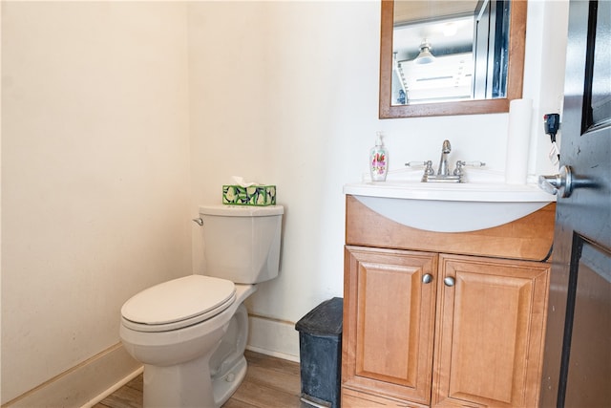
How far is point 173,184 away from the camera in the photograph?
1.78 m

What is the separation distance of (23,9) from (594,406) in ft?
5.71

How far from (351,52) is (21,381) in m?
1.78

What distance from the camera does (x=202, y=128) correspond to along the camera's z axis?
1836 mm

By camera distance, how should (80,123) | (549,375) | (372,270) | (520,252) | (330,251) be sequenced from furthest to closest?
(330,251)
(80,123)
(372,270)
(520,252)
(549,375)

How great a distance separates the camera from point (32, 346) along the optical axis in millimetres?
1178

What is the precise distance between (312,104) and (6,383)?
5.08ft

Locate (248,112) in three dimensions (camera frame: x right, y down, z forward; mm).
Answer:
(-292, -470, 1714)

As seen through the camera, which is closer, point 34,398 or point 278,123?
point 34,398

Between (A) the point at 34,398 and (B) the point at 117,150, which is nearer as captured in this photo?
(A) the point at 34,398

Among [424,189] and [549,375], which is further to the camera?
[424,189]

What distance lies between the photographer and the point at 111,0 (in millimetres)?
1399

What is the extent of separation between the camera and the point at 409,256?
1.04 meters

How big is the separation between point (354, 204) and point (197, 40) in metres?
1.35

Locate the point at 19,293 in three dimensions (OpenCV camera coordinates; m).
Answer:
(-0.97, 0.31, 1.14)

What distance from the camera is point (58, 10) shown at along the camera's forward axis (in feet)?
4.01

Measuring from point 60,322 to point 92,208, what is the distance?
44 cm

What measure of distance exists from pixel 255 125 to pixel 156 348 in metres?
1.09

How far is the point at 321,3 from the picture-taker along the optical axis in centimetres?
153

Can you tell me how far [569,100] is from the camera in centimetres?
57

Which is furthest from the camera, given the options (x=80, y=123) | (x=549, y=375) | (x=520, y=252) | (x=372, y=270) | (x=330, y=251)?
(x=330, y=251)

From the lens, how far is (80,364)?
4.38 feet

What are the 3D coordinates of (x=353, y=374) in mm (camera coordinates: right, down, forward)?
(165, 582, 1143)
